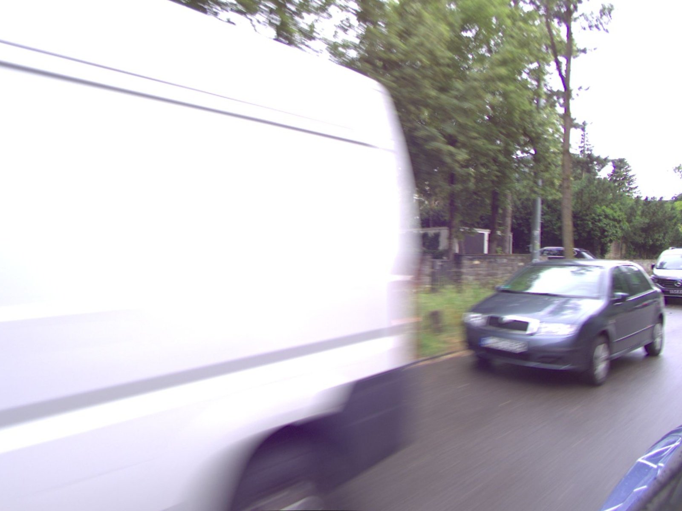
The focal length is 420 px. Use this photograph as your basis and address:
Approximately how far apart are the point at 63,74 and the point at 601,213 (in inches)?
1141

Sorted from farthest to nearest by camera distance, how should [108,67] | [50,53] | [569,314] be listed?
[569,314], [108,67], [50,53]

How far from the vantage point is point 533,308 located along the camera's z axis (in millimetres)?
5394

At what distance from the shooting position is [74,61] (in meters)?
1.23

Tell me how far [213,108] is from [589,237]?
2976cm

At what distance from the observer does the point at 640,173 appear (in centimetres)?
7201

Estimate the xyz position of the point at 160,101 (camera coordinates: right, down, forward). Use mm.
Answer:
(-606, -499, 1372)

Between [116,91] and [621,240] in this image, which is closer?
[116,91]

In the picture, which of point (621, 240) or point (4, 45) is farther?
point (621, 240)

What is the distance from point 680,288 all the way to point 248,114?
1695 cm

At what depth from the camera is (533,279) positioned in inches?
289

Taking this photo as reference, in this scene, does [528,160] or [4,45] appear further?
[528,160]

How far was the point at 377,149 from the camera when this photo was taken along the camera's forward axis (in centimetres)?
216

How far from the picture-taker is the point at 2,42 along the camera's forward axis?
3.71 feet

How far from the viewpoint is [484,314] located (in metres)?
5.87

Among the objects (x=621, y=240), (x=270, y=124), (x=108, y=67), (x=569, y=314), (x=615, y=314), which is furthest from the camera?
(x=621, y=240)

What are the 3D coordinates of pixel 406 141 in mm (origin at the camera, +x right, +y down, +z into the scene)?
(357, -617, 2393)

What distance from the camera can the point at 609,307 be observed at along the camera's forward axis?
5.45 metres

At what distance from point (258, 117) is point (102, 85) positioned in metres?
0.52

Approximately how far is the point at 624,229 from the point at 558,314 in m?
29.5

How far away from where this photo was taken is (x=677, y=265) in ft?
49.3

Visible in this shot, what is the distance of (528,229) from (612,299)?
2398 cm

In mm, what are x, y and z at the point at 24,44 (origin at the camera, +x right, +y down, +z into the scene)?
(-936, -599, 1179)
